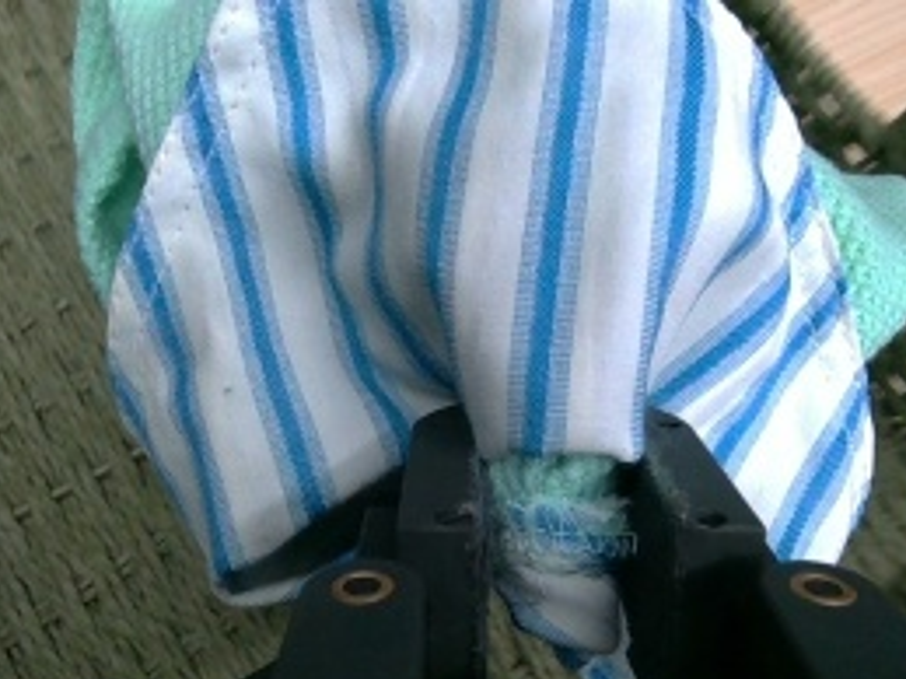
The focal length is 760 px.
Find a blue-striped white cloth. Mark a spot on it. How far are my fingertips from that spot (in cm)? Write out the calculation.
Where the fingertips would meet: pixel (544, 470), depth ≈ 11.4 cm
Blue-striped white cloth: pixel (480, 215), depth ≈ 8.5 cm
Ahead = object depth − fingertip depth = 8.5 − 11.4 = -2.9 cm
Right of the fingertips ≈ -0.9 cm
Down from the fingertips ≈ -3.0 cm
Total distance = √(ahead² + right² + down²) = √((-2.9)² + (-0.9)² + (-3.0)²) = 4.3 cm
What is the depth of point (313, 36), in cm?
9.3
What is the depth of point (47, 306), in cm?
21.2
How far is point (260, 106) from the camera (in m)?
0.09
